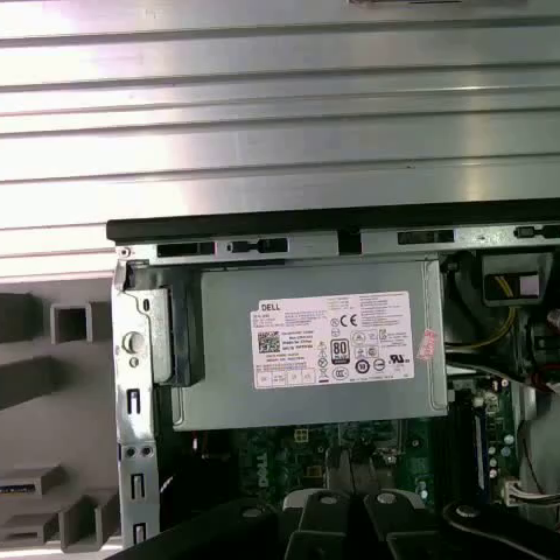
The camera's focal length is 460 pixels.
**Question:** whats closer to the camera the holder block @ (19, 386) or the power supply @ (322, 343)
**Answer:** The power supply is in front.

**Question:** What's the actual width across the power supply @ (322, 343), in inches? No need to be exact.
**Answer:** I'd say 3 in.

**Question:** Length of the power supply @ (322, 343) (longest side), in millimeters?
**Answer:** 115 mm end to end.

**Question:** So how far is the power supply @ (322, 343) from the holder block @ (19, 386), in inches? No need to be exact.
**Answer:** That's roughly 10 in.

